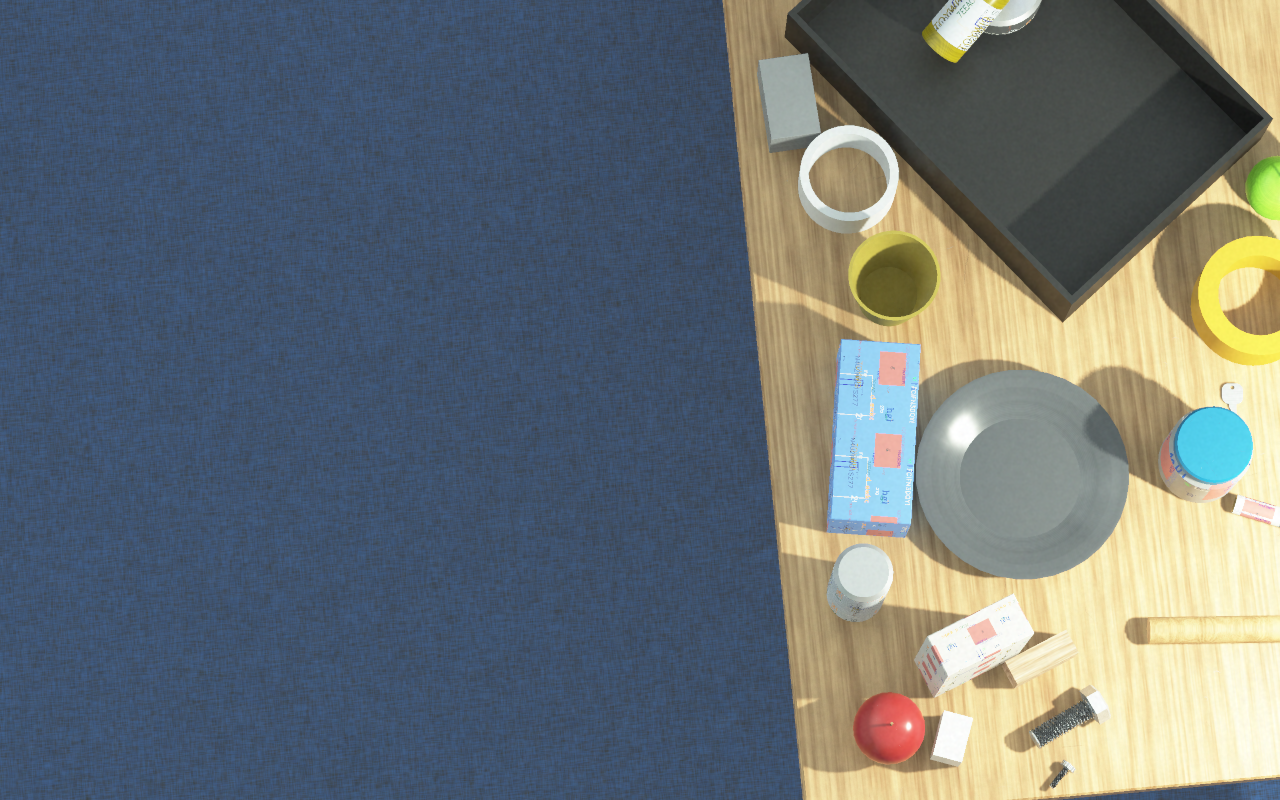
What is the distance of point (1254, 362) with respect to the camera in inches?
135.36

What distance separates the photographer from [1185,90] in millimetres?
3502

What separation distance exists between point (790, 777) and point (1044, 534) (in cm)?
81.6

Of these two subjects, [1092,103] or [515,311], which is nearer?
[1092,103]

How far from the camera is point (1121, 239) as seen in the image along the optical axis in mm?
3474

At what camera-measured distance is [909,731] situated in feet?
10.920

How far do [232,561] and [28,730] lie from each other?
29.6 centimetres

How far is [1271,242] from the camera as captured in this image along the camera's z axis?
3427 mm

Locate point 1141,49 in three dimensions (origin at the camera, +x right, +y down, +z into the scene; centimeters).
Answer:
(47.6, -33.3, 351.1)

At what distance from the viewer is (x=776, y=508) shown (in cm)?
342.7

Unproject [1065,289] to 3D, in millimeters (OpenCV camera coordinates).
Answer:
(390, -101, 3390)

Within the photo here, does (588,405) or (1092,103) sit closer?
(1092,103)

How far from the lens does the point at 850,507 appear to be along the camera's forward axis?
3.348m

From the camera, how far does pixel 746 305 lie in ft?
13.959

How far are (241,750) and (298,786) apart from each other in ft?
0.250

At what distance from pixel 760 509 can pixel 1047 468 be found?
2.680 feet
